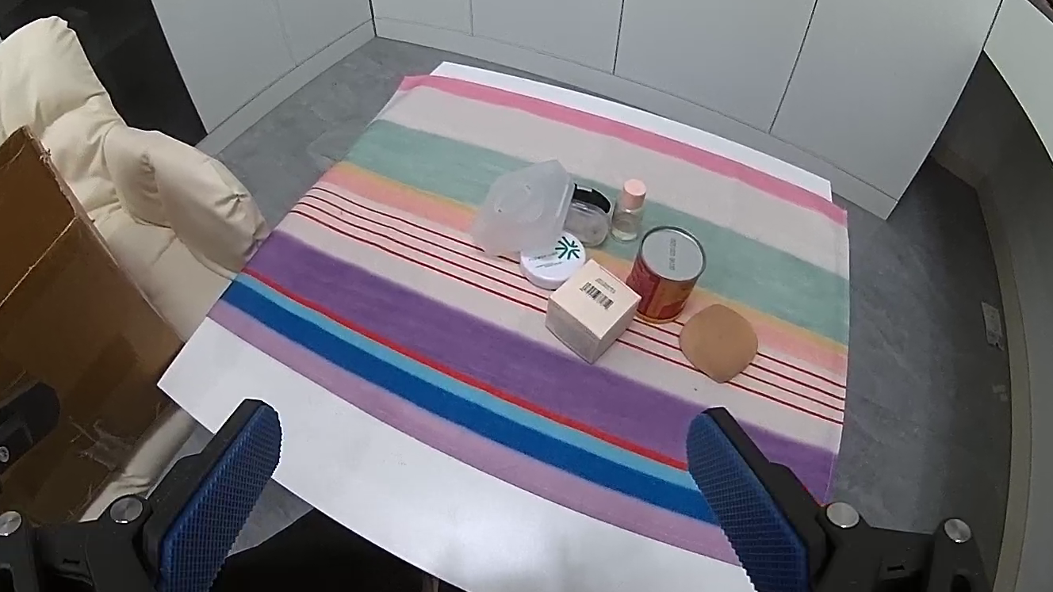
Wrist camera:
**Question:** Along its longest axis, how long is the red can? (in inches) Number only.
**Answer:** 3.2

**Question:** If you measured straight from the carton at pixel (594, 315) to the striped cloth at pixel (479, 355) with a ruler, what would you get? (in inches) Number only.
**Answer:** 3.7

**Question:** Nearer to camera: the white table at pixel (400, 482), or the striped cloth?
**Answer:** white table

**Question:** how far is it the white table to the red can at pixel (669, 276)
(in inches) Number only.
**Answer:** 9.7

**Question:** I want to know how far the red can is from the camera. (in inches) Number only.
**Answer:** 13.5

